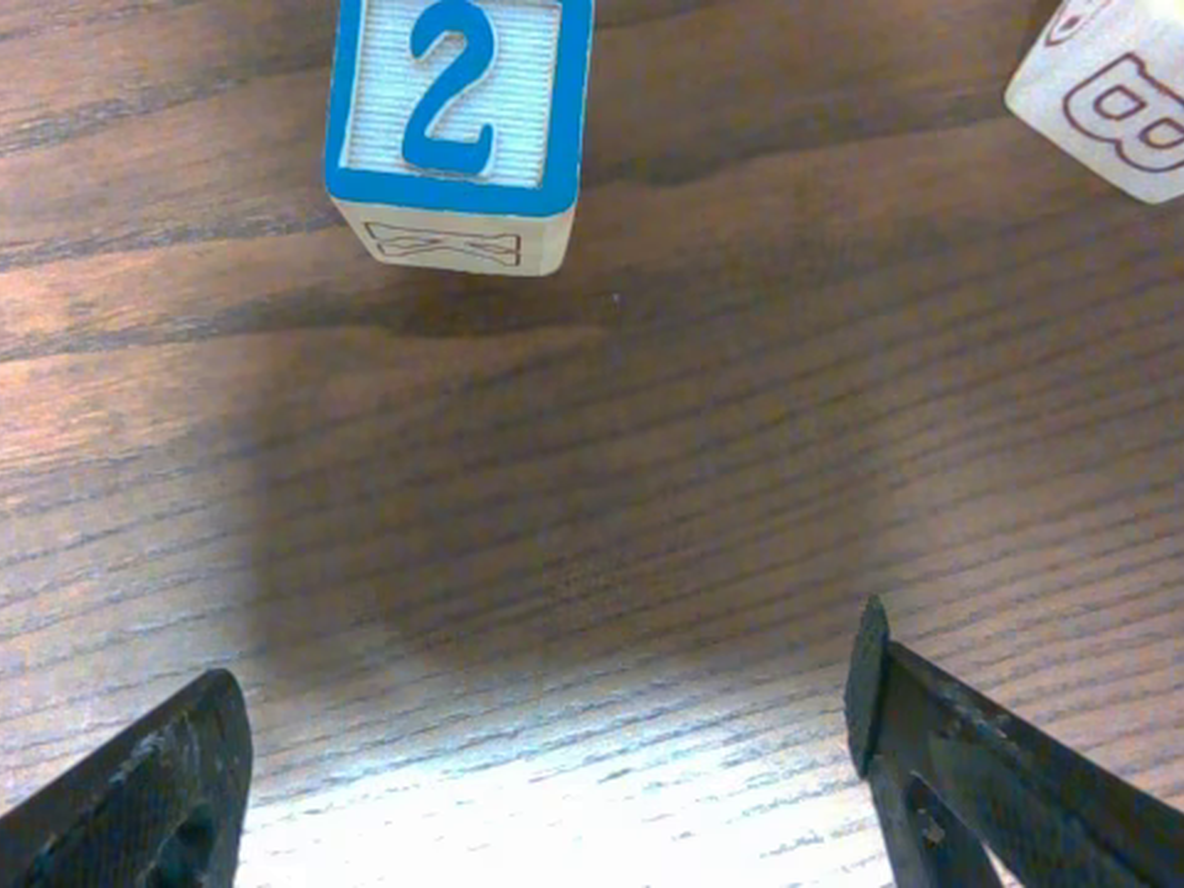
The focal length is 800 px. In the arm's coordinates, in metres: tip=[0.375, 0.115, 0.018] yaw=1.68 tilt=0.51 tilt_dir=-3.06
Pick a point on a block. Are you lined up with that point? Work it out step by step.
Block: pixel (457, 94)
Going straight down, the gripper lands at: (531, 685)
Gap right in the picture ~ -0.010 m
Gap up in the picture ~ 0.076 m
Picture right, in the arm's axes = (cos(yaw), sin(yaw)) = (cos(1.68), sin(1.68)) = (-0.109, 0.994)
Picture up, in the arm's axes = (-sin(yaw), cos(yaw)) = (-0.994, -0.109)
Move = gap right * picture right + gap up * picture up = -0.010 * (-0.109, 0.994) + 0.076 * (-0.994, -0.109) = (-0.074, -0.018) m
Goal = tip + move = (0.375, 0.115) + (-0.074, -0.018) = (0.301, 0.097) m
Distance to move = sqrt((-0.074)**2 + (-0.018)**2) = 0.076 m
Lined up (within 0.02 m)? 0.076 >= 0.02, so no
